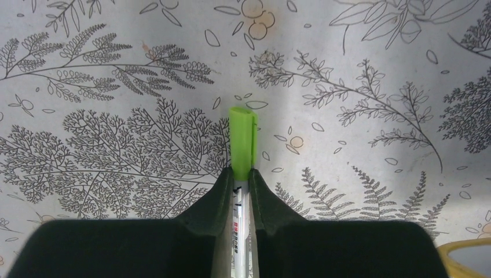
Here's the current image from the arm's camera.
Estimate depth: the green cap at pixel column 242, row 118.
12.6 centimetres
